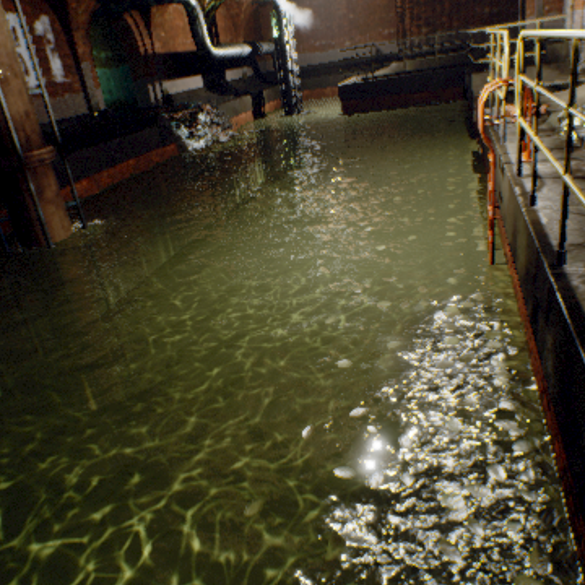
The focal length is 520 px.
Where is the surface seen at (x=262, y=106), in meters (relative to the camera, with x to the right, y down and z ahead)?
(-1.61, -9.64, 26.59)

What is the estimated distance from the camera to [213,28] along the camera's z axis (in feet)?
86.1

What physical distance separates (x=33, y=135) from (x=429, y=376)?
28.9 feet

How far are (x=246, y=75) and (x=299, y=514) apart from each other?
2722 cm

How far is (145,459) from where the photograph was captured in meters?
10.1

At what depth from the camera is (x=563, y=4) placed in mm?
13891

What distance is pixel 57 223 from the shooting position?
9.86m

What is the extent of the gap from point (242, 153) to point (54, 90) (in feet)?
32.4

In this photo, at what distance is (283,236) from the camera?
2110 cm

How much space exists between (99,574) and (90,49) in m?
15.8

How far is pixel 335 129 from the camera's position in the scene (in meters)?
32.4

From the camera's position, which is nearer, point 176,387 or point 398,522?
point 398,522

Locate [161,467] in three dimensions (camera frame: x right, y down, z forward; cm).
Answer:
(-249, 328, 979)

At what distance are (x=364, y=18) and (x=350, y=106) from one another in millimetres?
12837

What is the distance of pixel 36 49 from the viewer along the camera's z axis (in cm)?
1478

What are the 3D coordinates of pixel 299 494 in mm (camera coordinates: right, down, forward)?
(99, 3331, 8682)

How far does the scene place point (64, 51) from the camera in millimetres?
15872

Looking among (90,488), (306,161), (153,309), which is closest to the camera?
(90,488)

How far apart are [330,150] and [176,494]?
2735cm

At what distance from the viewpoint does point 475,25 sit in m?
21.6

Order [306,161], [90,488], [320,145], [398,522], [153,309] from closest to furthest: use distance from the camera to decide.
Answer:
[398,522] < [90,488] < [153,309] < [306,161] < [320,145]

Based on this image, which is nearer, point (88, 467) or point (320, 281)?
point (88, 467)

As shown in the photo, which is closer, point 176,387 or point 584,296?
point 584,296
